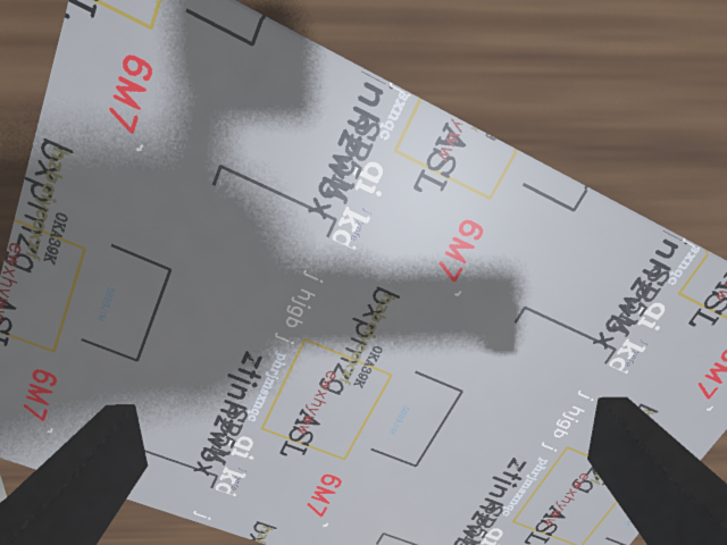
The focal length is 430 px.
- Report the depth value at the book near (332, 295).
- roughly 0.136 m
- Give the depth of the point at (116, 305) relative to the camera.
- roughly 0.134 m
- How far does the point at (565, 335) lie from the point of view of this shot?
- roughly 0.142 m
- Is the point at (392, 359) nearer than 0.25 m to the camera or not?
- yes
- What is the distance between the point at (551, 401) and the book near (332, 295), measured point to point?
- roughly 0.086 m
